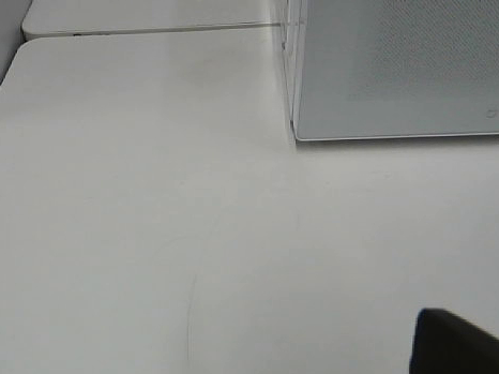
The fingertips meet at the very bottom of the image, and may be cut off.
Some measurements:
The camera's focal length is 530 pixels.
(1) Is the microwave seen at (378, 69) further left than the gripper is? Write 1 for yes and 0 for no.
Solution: 0
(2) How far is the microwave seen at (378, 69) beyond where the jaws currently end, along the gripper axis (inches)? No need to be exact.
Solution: About 15 in
